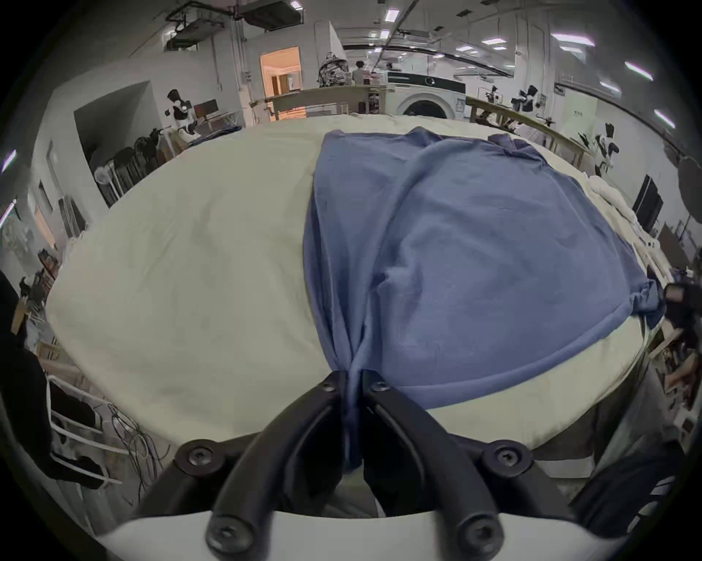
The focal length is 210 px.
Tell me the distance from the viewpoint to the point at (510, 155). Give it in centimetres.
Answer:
34.9
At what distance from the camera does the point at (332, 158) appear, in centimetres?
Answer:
28.0
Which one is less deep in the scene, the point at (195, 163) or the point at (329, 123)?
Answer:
point at (195, 163)
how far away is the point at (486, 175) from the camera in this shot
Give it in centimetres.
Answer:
29.3
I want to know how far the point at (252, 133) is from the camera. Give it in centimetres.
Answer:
54.9
